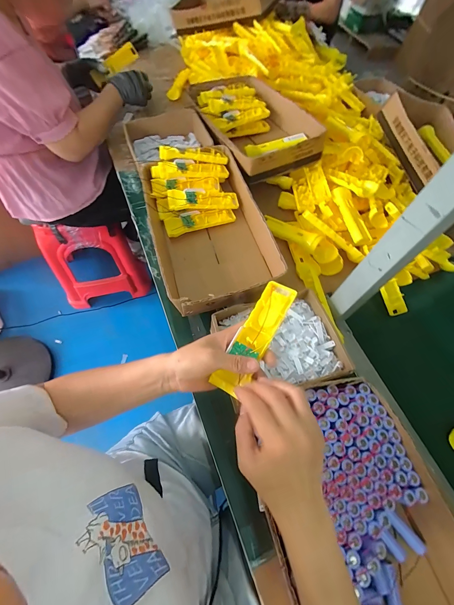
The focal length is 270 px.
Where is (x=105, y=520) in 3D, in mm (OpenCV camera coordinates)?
(-107, 193, 237)

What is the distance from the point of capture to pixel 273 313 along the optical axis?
0.37m

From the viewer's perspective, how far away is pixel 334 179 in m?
0.66

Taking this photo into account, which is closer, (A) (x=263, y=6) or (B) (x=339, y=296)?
(B) (x=339, y=296)

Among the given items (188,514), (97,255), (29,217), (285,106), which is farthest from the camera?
(97,255)

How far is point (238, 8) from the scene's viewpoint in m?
0.94

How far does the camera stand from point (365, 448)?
383 mm

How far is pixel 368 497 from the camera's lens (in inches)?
14.04

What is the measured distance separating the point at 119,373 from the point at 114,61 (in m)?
1.02

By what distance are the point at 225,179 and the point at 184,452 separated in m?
0.64

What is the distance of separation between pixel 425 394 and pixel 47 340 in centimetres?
144.2

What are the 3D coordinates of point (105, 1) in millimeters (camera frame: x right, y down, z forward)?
(-492, -1218, 1082)

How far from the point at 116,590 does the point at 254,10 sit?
4.841 feet

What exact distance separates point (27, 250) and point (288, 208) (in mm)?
1348

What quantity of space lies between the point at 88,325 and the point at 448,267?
53.54 inches

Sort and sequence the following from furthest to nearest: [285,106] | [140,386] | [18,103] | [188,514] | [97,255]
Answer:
[97,255], [285,106], [18,103], [188,514], [140,386]

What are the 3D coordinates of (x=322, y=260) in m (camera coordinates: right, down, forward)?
(0.212, -0.094, 0.594)

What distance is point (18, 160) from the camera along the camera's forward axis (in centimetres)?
70.2

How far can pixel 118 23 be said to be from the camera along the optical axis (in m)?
1.11

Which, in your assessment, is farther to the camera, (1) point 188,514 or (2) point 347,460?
(1) point 188,514

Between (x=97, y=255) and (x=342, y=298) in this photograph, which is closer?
(x=342, y=298)

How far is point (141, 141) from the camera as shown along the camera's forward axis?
30.52 inches

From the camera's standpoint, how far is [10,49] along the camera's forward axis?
1.774ft
